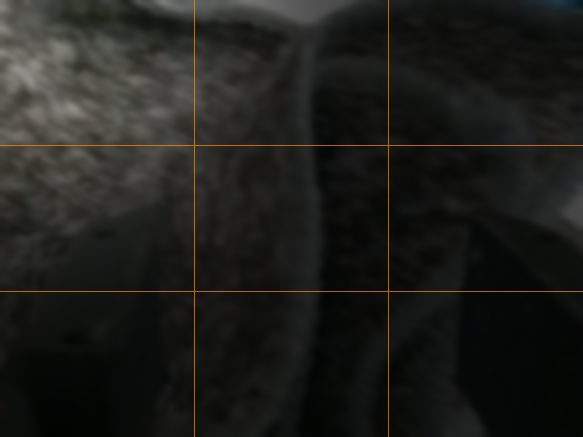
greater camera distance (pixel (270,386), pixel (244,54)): pixel (244,54)
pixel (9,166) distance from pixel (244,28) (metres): 0.062
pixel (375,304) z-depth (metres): 0.135
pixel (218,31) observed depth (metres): 0.188
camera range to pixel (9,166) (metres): 0.175
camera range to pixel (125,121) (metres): 0.179
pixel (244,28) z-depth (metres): 0.188
